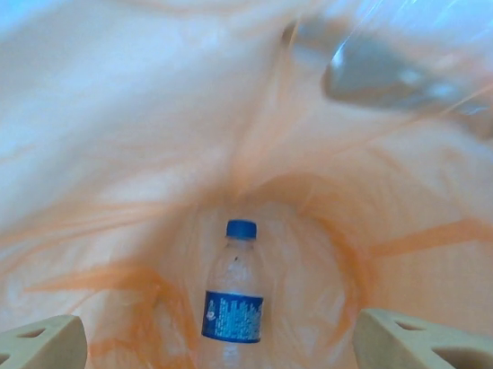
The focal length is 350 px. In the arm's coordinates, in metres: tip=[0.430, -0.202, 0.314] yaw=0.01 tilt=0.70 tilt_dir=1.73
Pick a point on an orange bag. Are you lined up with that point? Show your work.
Orange bag: pixel (112, 120)
Where the gripper would land if lowered vertically: (247, 296)
Error right in the image ≈ -0.056 m
Error up in the image ≈ 0.086 m
Image right, in the arm's axes = (cos(yaw), sin(yaw)) = (cos(0.01), sin(0.01)) = (1.000, 0.010)
Image up, in the arm's axes = (-sin(yaw), cos(yaw)) = (-0.010, 1.000)
Move = error right · image right + error up · image up = -0.056 · (1.000, 0.010) + 0.086 · (-0.010, 1.000) = (-0.057, 0.085) m
Goal = tip + move = (0.430, -0.202) + (-0.057, 0.085) = (0.373, -0.117) m
Length of the move = √((-0.057)² + 0.085²) = 0.102 m
Lined up (within 0.02 m)? 0.102 ≥ 0.02, so no
